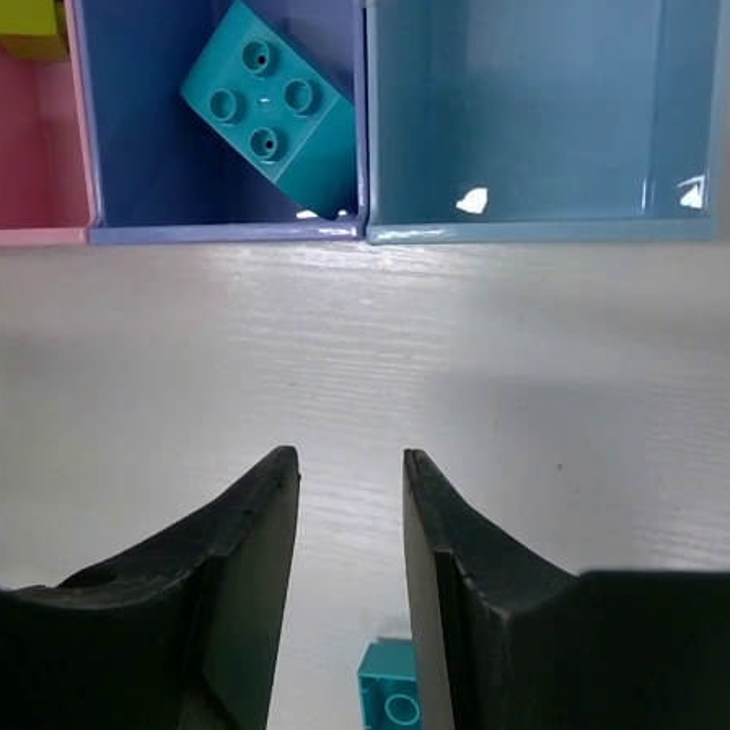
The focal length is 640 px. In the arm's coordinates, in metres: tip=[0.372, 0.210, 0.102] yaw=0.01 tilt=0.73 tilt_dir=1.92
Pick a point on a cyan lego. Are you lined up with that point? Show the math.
Cyan lego: pixel (251, 85)
Going straight down, the gripper lands at: (424, 391)
Offset right in the picture ≈ -0.042 m
Offset up in the picture ≈ 0.095 m
Picture right, in the arm's axes = (cos(yaw), sin(yaw)) = (cos(0.01), sin(0.01)) = (1.000, 0.010)
Picture up, in the arm's axes = (-sin(yaw), cos(yaw)) = (-0.010, 1.000)
Move = offset right * picture right + offset up * picture up = -0.042 * (1.000, 0.010) + 0.095 * (-0.010, 1.000) = (-0.043, 0.095) m
Target = tip + move = (0.372, 0.210) + (-0.043, 0.095) = (0.329, 0.305) m
Distance to move = sqrt((-0.043)^2 + 0.095^2) = 0.104 m
Lined up (within 0.02 m)? 0.104 >= 0.02, so no
